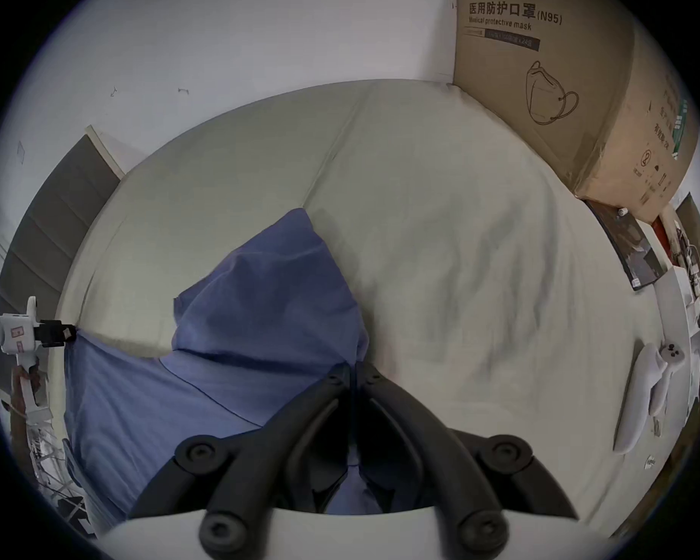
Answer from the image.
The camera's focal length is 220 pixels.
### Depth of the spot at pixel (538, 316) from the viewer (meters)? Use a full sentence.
The spot at pixel (538, 316) has a depth from the camera of 0.127 meters.

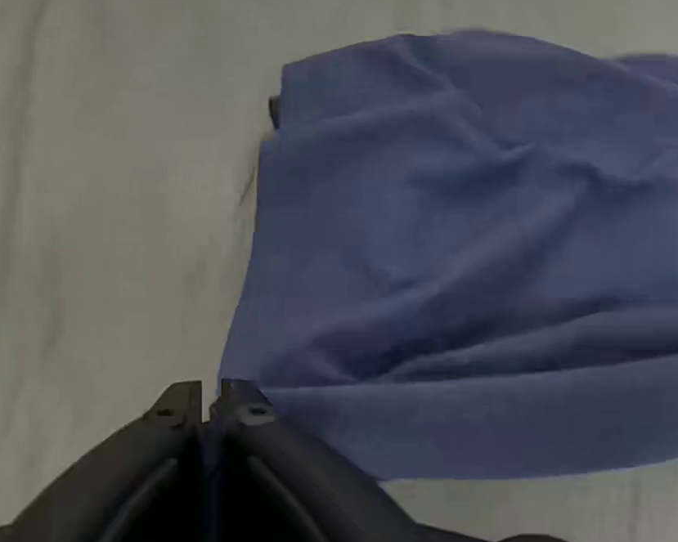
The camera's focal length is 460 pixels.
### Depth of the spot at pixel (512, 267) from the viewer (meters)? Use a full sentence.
The spot at pixel (512, 267) has a depth from the camera of 0.200 meters.

